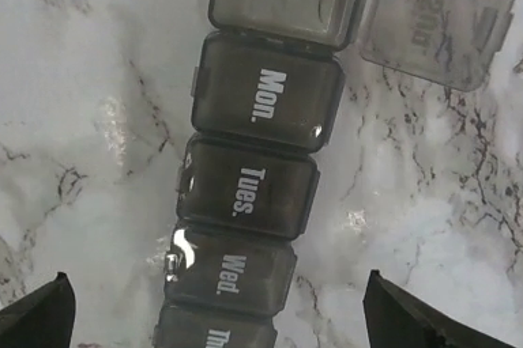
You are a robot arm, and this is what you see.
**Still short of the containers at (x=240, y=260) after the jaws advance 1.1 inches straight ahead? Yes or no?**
no

